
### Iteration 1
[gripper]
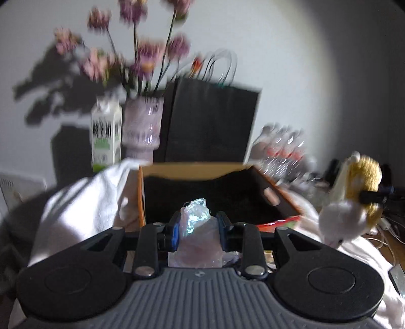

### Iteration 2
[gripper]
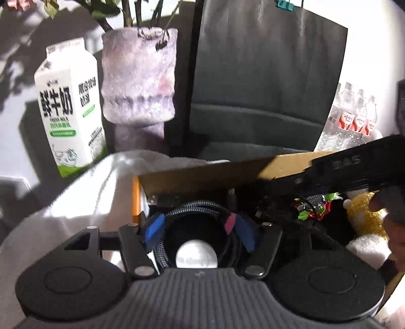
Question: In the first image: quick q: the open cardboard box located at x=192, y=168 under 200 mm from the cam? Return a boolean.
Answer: false

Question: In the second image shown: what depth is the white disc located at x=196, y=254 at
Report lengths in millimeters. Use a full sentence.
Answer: Along the camera's viewing axis, the white disc located at x=196, y=254 is 166 mm out.

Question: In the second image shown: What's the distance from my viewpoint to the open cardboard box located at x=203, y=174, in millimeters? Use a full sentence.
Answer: The estimated depth of the open cardboard box located at x=203, y=174 from the camera is 209 mm.

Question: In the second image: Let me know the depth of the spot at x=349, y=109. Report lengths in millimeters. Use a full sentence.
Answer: The estimated depth of the spot at x=349, y=109 from the camera is 359 mm.

